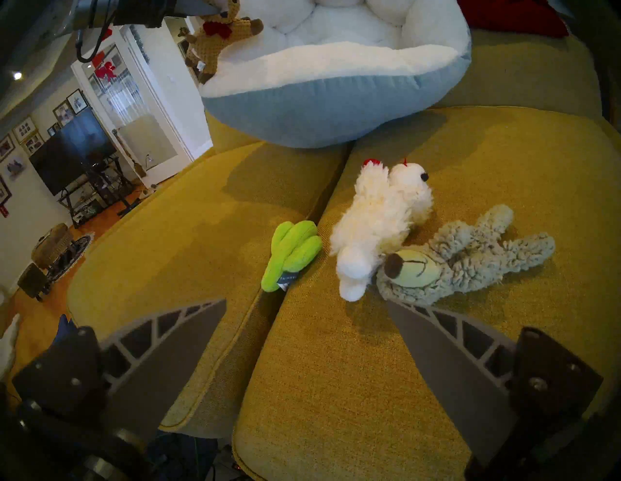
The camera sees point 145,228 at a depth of 48.1 centimeters.
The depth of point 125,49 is 218.3 centimeters.
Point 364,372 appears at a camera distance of 17.5 centimeters.
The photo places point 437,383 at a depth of 7.1 centimeters.
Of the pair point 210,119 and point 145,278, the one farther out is point 210,119.
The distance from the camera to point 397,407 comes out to 15.0 centimeters.
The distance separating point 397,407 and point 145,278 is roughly 36.9 centimeters.
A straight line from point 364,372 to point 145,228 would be 51.4 centimeters long.
